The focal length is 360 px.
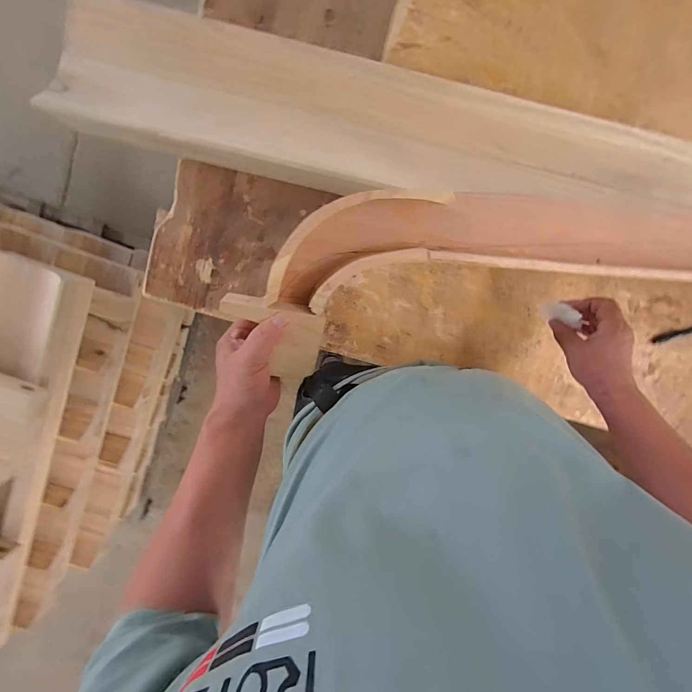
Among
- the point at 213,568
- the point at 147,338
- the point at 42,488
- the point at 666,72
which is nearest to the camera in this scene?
the point at 213,568

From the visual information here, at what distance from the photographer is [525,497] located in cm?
20.9

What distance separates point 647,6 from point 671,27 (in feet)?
0.153

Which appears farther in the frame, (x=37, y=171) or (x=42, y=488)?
(x=37, y=171)

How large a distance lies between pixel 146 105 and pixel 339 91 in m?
0.251

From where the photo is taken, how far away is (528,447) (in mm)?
240

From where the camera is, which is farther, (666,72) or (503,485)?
(666,72)

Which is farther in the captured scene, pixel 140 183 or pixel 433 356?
pixel 140 183

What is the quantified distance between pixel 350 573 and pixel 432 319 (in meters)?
0.459

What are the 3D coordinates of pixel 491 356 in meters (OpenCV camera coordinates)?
(0.245, 0.016, 0.597)

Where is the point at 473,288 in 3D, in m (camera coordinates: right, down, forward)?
(0.208, -0.094, 0.579)

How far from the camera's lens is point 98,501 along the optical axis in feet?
3.386

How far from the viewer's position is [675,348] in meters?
0.594

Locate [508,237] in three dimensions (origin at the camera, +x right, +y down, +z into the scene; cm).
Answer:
(19.9, -13.2, 43.3)

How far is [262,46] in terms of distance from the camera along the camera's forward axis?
1.576 feet

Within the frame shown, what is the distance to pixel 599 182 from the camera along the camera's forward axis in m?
0.512

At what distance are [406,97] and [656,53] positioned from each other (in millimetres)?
392

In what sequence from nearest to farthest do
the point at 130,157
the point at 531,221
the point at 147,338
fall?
the point at 531,221 → the point at 147,338 → the point at 130,157

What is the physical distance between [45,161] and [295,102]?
1272 millimetres

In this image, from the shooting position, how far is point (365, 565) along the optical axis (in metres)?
0.179

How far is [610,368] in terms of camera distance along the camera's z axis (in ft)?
1.417

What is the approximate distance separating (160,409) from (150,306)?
1.325 feet

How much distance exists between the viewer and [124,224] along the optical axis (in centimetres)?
120.1
